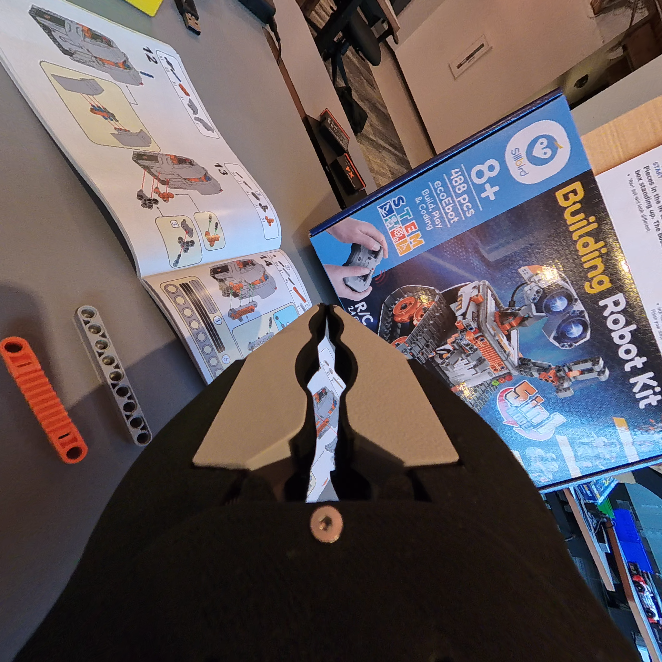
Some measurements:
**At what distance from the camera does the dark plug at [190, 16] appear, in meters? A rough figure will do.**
0.25 meters

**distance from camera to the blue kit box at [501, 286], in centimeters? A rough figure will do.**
24 centimeters

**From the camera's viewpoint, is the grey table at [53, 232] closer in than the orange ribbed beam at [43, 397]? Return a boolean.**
False

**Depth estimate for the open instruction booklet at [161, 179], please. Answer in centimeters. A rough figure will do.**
18 centimeters

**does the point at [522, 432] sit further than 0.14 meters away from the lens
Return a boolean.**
True

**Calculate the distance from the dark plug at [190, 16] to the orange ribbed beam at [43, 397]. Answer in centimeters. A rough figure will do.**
35 centimeters

